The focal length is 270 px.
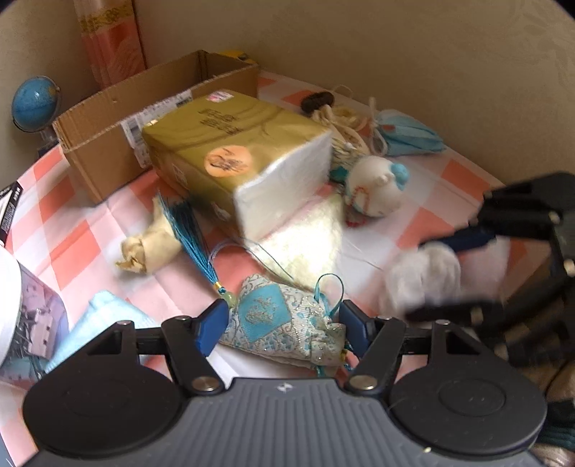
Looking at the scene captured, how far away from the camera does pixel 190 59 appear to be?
0.31 m

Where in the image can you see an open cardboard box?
(119, 118)

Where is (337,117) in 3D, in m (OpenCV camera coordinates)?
(0.061, -0.143, 0.282)

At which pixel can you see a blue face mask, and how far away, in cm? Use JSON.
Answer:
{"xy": [406, 134], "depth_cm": 24.0}

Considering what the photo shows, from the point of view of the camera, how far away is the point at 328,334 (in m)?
0.14

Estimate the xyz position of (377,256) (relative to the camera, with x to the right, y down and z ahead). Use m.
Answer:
(0.069, 0.011, 0.192)

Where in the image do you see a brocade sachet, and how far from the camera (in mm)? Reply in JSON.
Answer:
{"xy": [284, 323], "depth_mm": 140}

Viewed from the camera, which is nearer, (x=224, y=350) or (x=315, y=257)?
(x=224, y=350)

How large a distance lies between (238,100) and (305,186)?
0.10 meters

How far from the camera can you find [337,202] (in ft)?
0.70

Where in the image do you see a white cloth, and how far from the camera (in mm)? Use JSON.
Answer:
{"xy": [424, 277], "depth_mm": 146}

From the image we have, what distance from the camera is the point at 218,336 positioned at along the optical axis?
0.13 m

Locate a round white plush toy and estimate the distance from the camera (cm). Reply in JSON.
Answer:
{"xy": [376, 186], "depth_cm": 17.7}

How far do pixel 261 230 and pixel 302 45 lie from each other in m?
0.34

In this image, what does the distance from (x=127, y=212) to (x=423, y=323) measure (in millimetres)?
258

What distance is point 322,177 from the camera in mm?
214

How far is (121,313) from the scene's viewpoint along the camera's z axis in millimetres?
137

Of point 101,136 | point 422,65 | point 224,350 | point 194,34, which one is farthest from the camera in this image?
point 194,34

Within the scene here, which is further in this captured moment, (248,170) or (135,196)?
(135,196)

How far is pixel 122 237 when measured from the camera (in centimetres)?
20.4

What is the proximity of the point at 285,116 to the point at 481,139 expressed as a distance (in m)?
0.26

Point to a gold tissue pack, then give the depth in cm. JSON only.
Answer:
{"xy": [234, 154], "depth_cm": 16.4}

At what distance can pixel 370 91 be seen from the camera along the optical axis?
32.4 centimetres
